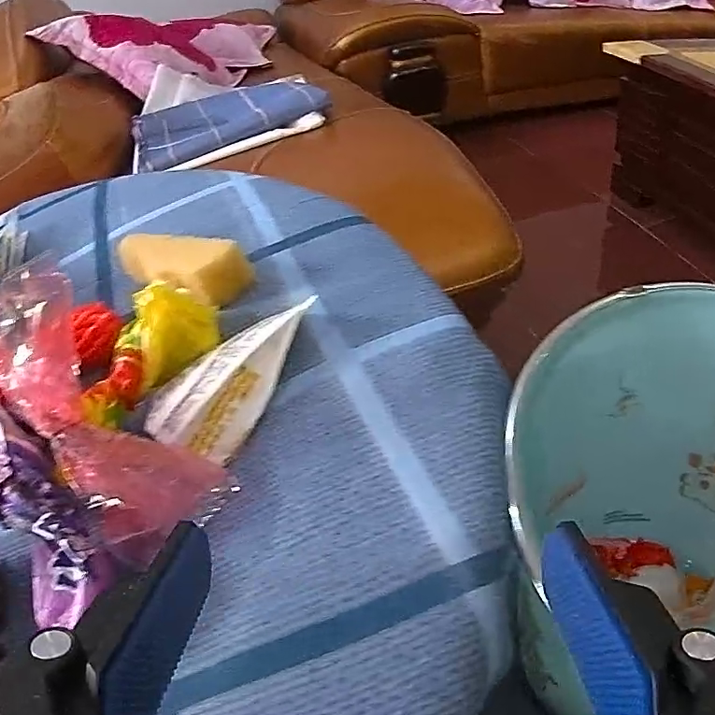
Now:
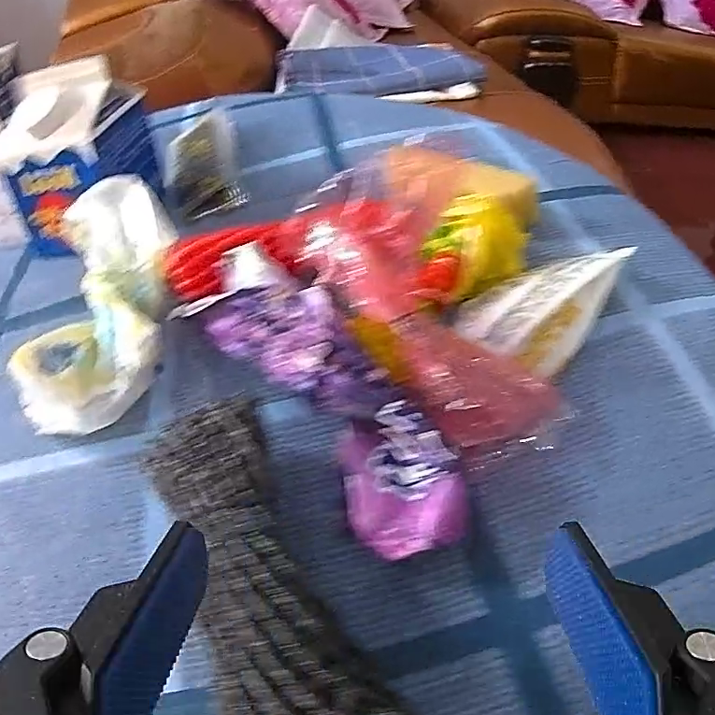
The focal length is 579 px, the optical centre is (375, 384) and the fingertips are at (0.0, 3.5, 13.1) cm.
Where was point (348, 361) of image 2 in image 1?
[24, 479]
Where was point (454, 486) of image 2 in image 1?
[88, 584]
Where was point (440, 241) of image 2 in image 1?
[126, 337]
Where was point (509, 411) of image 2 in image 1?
[157, 503]
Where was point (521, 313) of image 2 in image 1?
[193, 395]
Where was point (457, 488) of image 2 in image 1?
[92, 585]
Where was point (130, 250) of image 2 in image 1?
out of view
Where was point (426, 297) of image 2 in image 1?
[114, 397]
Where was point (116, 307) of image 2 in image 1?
out of view
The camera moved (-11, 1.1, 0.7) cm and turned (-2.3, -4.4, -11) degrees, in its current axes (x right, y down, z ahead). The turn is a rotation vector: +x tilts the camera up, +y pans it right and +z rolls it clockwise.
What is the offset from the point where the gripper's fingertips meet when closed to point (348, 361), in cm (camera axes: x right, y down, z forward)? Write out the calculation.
Match in image 1: (24, 479)
Lens distortion: too large to triangulate
Estimated depth ≈ 18.7 cm
Right of the camera = (x - centre x) · depth / focal length = (348 - 375) · 18.7 / 579 = -0.9 cm
Down from the camera = (y - centre y) · depth / focal length = (361 - 384) · 18.7 / 579 = -0.7 cm
Offset = (right, down, depth) - fingertips = (-0.9, -0.7, 18.7) - (0.0, 3.5, 13.1) = (-0.9, -4.2, 5.6) cm
Is that point where the fingertips would close? no
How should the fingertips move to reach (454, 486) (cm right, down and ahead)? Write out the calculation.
Match in image 1: (88, 584)
Lens distortion: too large to triangulate
Estimated depth ≈ 16.1 cm
Right of the camera = (x - centre x) · depth / focal length = (454 - 375) · 16.1 / 579 = 2.2 cm
Down from the camera = (y - centre y) · depth / focal length = (486 - 384) · 16.1 / 579 = 2.8 cm
Offset = (right, down, depth) - fingertips = (2.2, 2.8, 16.1) - (0.0, 3.5, 13.1) = (2.2, -0.7, 3.0) cm
Is that point where the fingertips would close? no
